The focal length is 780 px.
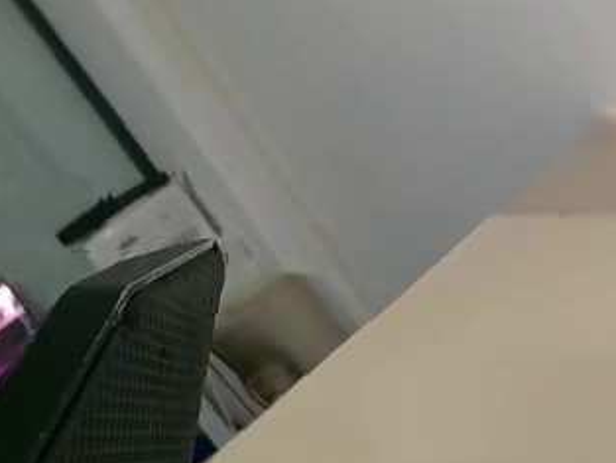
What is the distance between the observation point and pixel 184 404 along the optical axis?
88 millimetres

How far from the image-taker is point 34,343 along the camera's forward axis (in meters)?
0.072

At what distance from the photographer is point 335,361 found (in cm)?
75.5

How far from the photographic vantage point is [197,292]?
0.304 ft

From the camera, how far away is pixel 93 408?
0.223 ft

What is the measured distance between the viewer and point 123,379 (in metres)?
0.073
